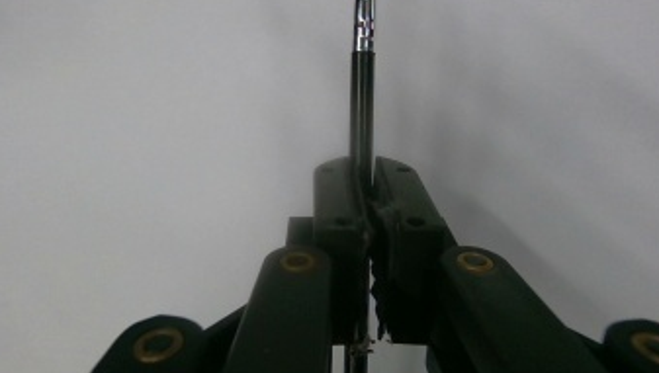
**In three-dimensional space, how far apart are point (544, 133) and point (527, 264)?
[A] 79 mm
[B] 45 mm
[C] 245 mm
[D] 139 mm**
B

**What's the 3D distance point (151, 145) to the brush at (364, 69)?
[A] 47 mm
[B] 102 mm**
B

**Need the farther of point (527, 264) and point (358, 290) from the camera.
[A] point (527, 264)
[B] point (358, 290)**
A

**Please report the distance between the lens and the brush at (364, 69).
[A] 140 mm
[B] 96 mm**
B

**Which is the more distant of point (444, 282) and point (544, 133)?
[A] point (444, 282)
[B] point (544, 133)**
B

